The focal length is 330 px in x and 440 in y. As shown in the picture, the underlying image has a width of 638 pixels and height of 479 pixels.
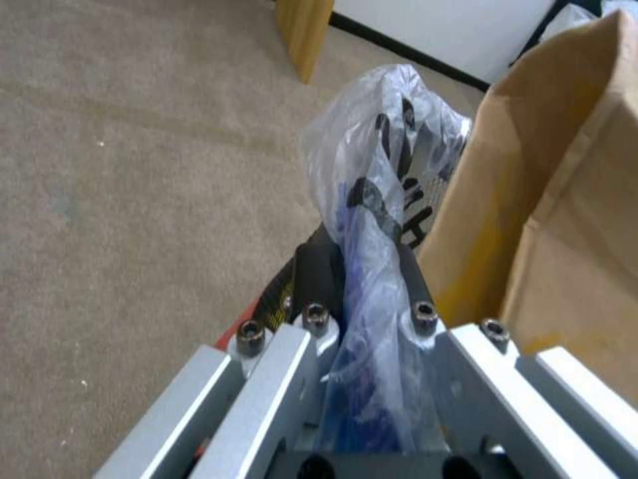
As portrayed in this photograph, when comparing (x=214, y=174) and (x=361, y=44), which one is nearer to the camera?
(x=214, y=174)

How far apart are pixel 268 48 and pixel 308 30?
153 mm

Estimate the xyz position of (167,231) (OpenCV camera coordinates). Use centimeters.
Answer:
(-27.1, -0.9, 57.6)

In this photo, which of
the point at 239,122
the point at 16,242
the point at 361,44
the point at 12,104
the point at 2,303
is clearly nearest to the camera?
the point at 2,303

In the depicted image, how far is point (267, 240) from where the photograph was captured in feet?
2.19

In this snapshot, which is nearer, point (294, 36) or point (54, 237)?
point (54, 237)

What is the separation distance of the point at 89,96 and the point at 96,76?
0.195 feet

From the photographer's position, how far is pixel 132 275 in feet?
1.67

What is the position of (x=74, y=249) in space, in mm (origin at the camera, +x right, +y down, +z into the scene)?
(-375, 13, 490)

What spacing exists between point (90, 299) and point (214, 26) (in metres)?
0.81

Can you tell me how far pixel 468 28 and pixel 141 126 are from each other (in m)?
1.76

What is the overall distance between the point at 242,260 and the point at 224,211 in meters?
0.10

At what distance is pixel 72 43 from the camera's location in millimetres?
717

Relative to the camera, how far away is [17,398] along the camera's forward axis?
0.38 meters

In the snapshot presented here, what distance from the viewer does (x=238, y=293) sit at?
0.57m

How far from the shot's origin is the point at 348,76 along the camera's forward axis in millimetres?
1289

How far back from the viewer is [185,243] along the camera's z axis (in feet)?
1.90

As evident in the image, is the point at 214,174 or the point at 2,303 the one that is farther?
the point at 214,174

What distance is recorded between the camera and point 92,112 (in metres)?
0.64

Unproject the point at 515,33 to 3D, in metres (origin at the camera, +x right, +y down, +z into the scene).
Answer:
(1.167, -0.908, 1.894)

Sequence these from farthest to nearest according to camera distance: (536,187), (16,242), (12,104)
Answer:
(12,104)
(16,242)
(536,187)

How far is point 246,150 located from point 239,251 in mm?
244

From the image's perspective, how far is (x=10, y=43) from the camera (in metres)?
0.64
